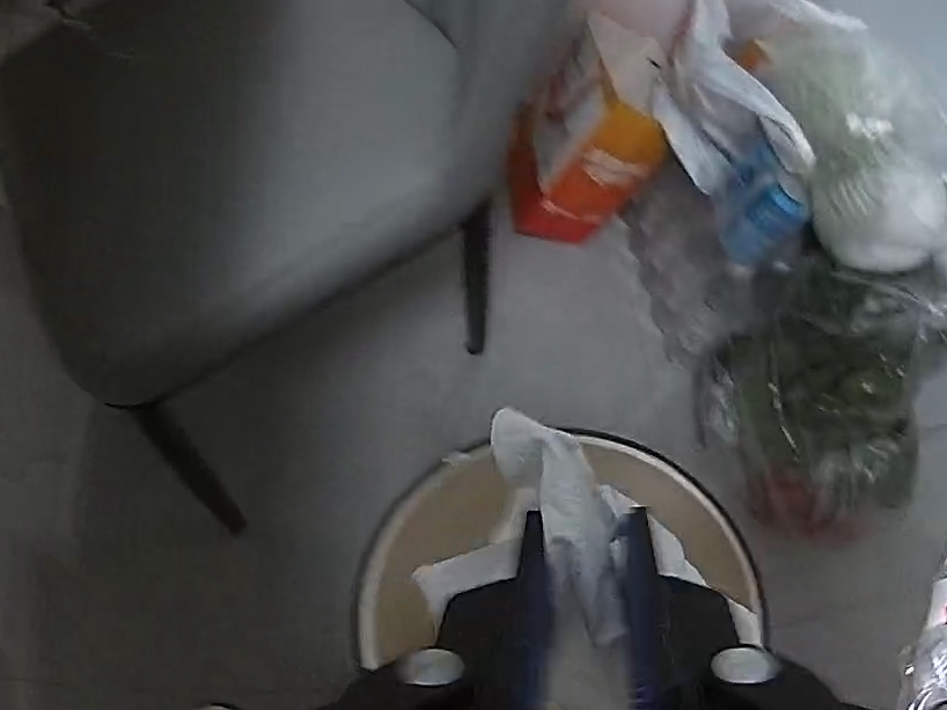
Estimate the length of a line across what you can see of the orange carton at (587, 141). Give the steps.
Physical span ~ 32.7 cm
Edge pixels: (521, 232), (657, 45)
Span in pixels = sqrt((657 - 521)**2 + (232 - 45)**2) = 231 px
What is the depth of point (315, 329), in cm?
88.4
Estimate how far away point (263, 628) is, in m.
0.708
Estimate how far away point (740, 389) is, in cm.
84.3
